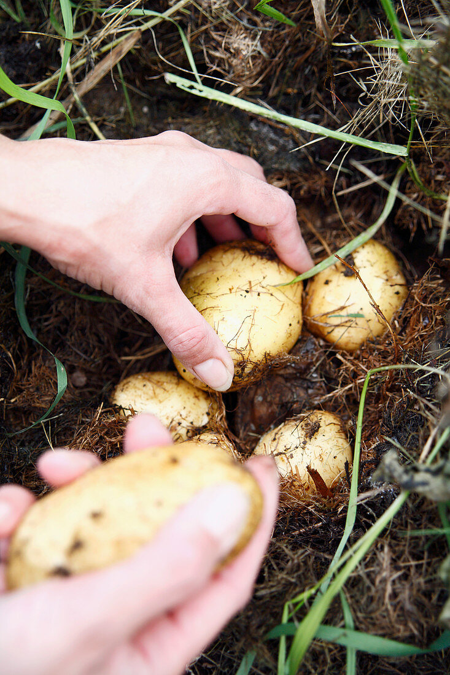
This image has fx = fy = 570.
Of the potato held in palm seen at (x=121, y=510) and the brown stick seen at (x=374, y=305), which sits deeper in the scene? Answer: The more distant is the brown stick.
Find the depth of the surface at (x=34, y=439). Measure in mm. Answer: Looks like 303 millimetres.
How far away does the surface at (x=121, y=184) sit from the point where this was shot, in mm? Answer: The surface at (x=121, y=184) sits about 244 millimetres away.
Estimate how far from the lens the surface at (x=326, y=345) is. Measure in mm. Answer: Depth: 324 millimetres.
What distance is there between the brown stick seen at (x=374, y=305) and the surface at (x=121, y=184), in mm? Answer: It comes to 135 millimetres.
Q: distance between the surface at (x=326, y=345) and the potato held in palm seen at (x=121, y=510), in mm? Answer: roughly 173 millimetres
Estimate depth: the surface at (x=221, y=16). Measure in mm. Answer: 313 millimetres.
